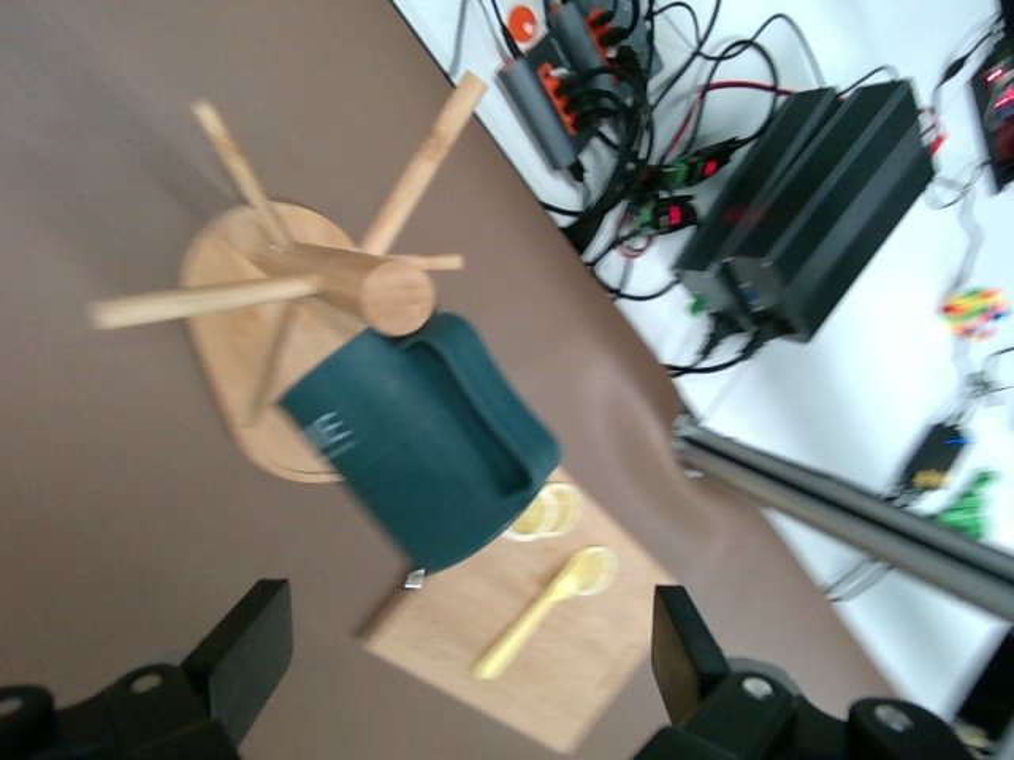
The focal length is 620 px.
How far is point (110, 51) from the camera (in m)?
0.371
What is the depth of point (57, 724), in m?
0.103
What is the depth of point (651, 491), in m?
0.686
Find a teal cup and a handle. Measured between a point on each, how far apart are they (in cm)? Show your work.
Teal cup: at (417, 418), depth ≈ 20.9 cm
Handle: at (491, 665), depth ≈ 61.7 cm
Gap in the image plane ≈ 27.1 cm
Depth gap = 61.7 - 20.9 = 40.8 cm
Distance = √(gap in the image plane² + depth gap²) = √(27.1² + 40.8²) = 49.0 cm
